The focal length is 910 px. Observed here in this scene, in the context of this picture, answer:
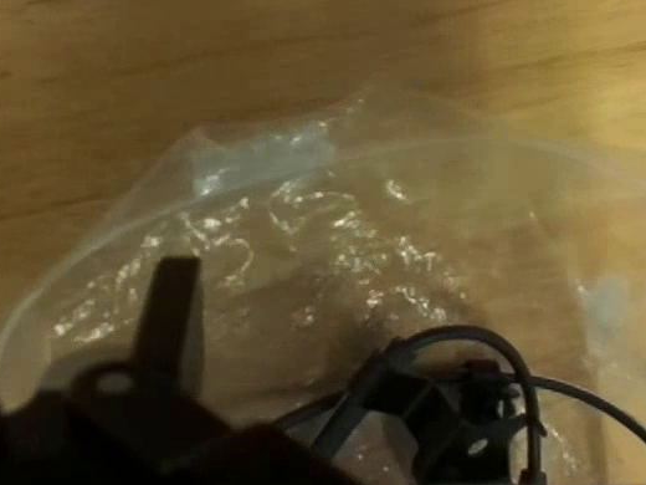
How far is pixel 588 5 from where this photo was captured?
0.291m

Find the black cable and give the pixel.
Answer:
(454,333)

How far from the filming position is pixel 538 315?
30.6 centimetres

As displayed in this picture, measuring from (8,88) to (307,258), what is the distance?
3.87 inches

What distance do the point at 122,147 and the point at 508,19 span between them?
0.410 feet

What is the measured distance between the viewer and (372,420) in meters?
0.286

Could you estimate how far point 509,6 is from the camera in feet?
0.923

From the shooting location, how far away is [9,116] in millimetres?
238

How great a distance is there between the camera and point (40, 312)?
25.1 centimetres

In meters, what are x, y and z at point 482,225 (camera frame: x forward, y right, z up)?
(0.293, 0.051, 0.005)

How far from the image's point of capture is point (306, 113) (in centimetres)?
26.6

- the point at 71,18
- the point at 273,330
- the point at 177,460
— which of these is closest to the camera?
the point at 177,460

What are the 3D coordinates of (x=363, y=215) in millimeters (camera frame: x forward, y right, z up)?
(278, 12, 8)

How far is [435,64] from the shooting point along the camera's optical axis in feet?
0.908

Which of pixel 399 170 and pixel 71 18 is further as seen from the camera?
pixel 399 170

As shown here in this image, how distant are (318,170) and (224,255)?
0.123ft

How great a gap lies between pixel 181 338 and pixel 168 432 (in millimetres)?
26

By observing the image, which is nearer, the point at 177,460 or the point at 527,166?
the point at 177,460
